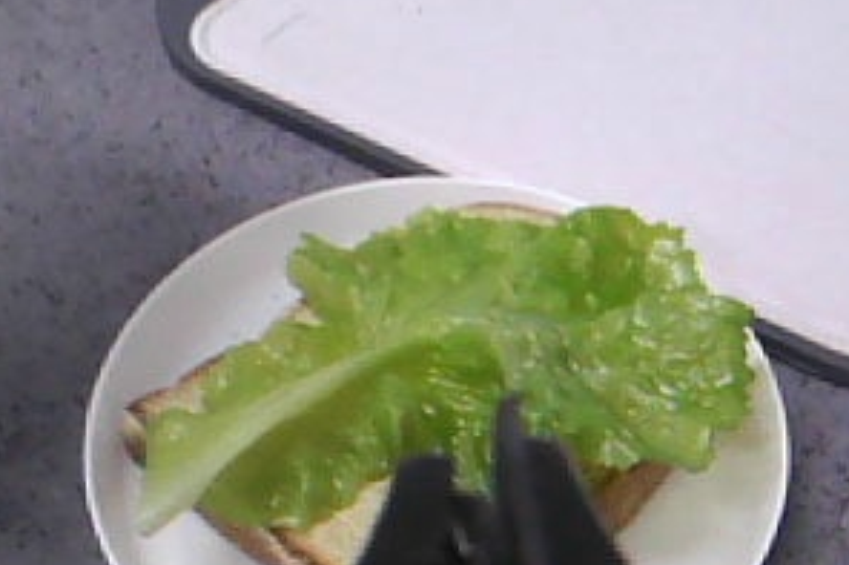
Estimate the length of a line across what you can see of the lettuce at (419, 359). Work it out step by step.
Physical size ≈ 14.2 cm
Endpoints: (204, 390), (749, 313)
Size in pixels = √((749 - 204)² + (390 - 313)²) = 550 px
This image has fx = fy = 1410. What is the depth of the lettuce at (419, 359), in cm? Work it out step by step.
Distance = focal length × physical size / size in pixels = 1410 × 14.2 / 550 = 36.4 cm
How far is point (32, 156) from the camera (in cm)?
48.4
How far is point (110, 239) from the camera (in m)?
0.452
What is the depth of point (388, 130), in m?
0.488
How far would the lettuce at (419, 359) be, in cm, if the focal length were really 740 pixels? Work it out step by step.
Distance = focal length × physical size / size in pixels = 740 × 14.2 / 550 = 19.1 cm
